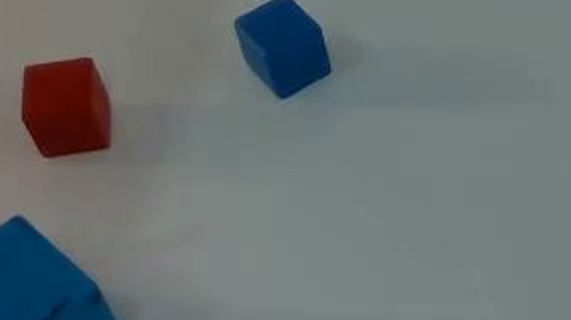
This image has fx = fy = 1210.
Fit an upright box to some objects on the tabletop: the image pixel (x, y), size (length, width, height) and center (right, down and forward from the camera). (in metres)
1. red cube: [66, 102]; [0.030, 0.029, 0.028]; [-0.090, -0.021, 0.542] m

